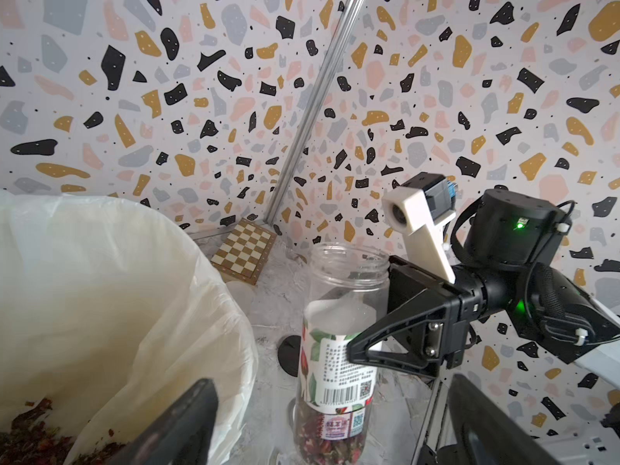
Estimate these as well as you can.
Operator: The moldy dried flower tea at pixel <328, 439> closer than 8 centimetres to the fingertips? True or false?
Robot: False.
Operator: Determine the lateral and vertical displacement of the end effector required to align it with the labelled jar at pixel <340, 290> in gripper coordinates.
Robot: 0.5 centimetres to the right, 3.4 centimetres down.
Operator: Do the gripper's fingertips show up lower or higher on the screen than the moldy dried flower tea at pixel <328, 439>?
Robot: Higher.
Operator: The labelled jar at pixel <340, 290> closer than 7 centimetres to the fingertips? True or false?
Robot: False.
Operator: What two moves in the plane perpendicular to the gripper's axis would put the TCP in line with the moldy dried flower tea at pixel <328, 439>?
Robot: 0.4 centimetres to the left, 13.0 centimetres down.
